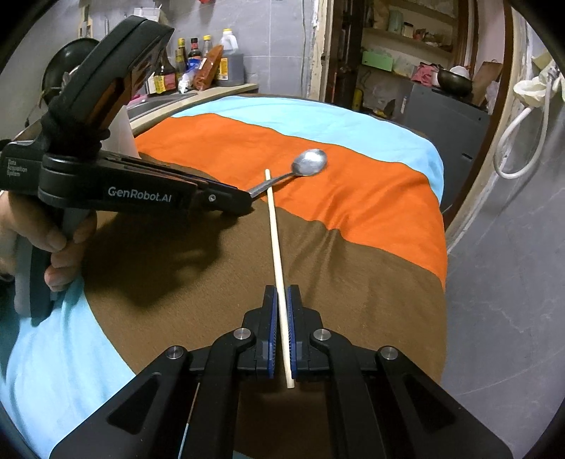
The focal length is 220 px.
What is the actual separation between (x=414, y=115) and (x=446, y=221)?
20.83 inches

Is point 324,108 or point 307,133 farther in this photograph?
point 324,108

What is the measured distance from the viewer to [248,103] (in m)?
0.375

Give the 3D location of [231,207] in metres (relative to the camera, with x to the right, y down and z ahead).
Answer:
(-0.037, -0.021, 0.160)

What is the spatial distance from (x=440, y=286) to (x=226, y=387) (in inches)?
6.85

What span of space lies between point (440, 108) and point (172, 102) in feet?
3.651

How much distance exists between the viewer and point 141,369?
0.086 meters

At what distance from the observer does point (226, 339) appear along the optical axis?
0.248 ft

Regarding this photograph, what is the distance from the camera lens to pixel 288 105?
362mm

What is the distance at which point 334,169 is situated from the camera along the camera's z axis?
0.767 feet

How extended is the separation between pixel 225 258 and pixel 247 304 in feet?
0.121

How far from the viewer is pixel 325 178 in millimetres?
220

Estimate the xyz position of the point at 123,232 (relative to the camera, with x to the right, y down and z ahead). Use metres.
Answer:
(-0.135, -0.003, 0.152)

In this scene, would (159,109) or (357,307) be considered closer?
(357,307)

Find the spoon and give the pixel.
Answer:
(309,162)

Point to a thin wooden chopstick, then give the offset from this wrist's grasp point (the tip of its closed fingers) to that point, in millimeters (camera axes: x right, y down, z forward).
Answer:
(274, 226), offset (-6, -44, 34)

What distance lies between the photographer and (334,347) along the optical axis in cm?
6.9

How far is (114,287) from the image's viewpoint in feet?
0.377

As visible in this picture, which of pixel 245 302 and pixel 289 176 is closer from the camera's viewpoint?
pixel 245 302
